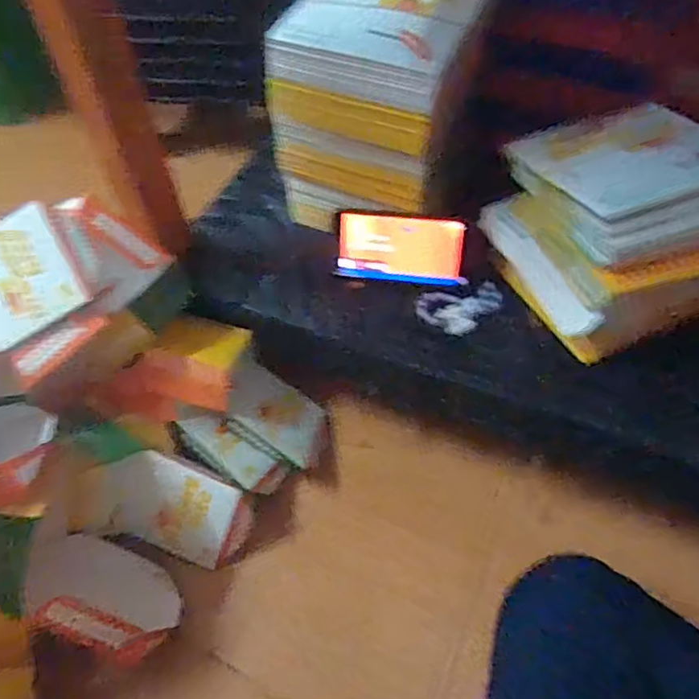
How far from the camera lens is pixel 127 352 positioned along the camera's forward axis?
0.61 meters

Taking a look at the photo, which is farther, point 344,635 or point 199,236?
point 199,236

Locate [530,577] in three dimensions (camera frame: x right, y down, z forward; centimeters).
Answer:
(16.5, 20.8, 56.7)

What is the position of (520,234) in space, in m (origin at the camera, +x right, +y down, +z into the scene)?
(0.173, -0.118, 0.612)

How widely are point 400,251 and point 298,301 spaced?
128 mm

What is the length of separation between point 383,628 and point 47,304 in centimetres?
46.1

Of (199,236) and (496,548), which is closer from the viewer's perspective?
(496,548)

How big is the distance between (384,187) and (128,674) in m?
0.54

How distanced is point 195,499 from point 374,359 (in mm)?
237

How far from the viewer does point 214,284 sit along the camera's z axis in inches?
26.87

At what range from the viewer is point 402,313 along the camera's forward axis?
25.71 inches

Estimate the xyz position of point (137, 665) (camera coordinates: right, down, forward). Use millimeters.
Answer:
(-198, 293, 567)

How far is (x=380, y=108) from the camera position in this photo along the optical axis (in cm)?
58.6

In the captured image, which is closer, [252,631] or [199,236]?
[252,631]

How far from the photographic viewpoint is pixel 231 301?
67.2cm

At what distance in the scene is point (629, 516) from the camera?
0.63 metres

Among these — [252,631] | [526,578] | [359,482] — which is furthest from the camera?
[359,482]

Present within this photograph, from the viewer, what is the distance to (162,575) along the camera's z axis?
2.079 feet

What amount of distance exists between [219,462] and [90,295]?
0.22 meters

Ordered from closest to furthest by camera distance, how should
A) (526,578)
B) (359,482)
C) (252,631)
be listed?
(526,578) < (252,631) < (359,482)

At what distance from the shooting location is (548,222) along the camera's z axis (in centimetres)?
56.7

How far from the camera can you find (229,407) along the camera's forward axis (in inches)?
25.89

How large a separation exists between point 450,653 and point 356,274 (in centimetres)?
40.2
